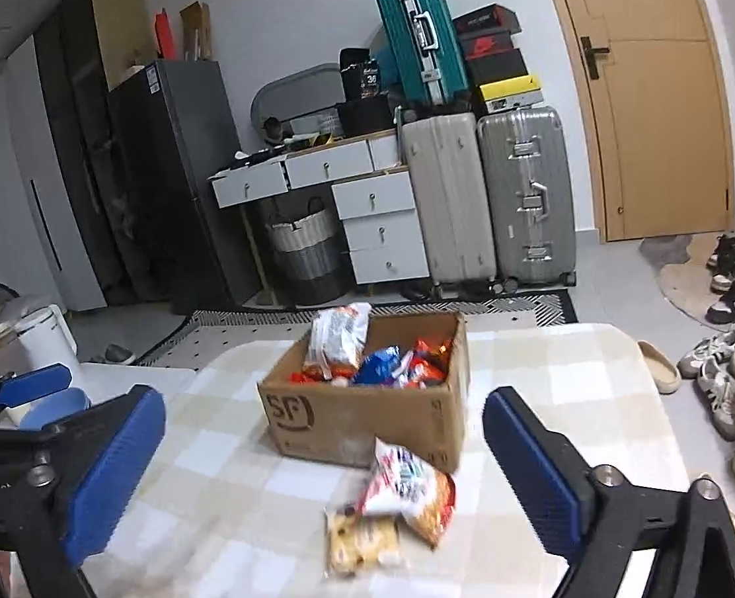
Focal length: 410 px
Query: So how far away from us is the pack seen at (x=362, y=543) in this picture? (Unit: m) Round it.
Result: 0.33 meters.
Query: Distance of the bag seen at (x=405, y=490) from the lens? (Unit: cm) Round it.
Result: 33 centimeters.
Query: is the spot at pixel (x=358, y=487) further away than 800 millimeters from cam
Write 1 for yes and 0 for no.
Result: 0
